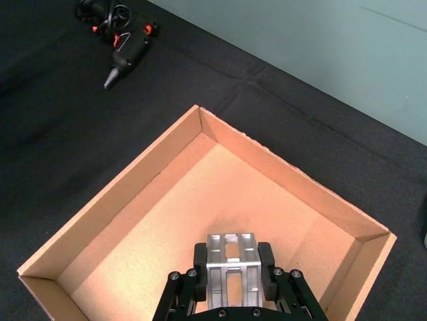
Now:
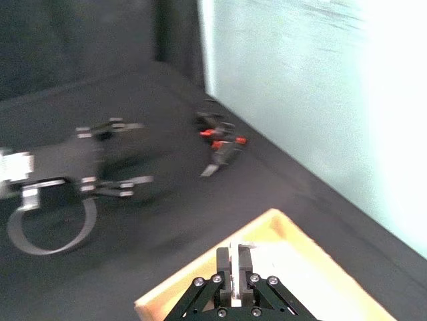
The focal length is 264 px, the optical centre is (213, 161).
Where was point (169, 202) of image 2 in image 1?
[65, 130]
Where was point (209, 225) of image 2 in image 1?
[121, 146]
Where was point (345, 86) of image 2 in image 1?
out of view
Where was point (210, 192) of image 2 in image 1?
[118, 105]
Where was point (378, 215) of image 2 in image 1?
[340, 96]
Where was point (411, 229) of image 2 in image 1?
[374, 102]
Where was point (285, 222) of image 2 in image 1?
[210, 118]
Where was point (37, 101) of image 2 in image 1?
out of view
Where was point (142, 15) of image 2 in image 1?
out of view
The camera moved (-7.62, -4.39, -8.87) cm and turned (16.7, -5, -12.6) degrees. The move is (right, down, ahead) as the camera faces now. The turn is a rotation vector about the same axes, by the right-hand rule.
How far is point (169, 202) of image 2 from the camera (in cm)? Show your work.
In image 1: (65, 130)
Lens distortion: small
With the camera's turn undone = (65, 130) rotated by (-16.7, 5, 12.6) degrees = (96, 179)
Parallax in x = 96 - 169 = -73 px
Pixels from centre = 96 - 213 = -117 px
Depth = (focal length × move right - pixels from centre × move ahead) / parallax = (264 × (-7.62) - (-117) × (-8.87)) / (-73) = (-2011.68 - 1037.79) / (-73) = -3049.47 / (-73) = 41.8 cm
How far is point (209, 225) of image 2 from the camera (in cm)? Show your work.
In image 1: (121, 146)
Lens distortion: small
With the camera's turn undone = (121, 146) rotated by (-16.7, 5, 12.6) degrees = (142, 206)
Parallax in x = 142 - 209 = -67 px
Pixels from centre = 142 - 213 = -71 px
Depth = (focal length × move right - pixels from centre × move ahead) / parallax = (264 × (-7.62) - (-71) × (-8.87)) / (-67) = (-2011.68 - 629.77) / (-67) = -2641.45 / (-67) = 39.4 cm
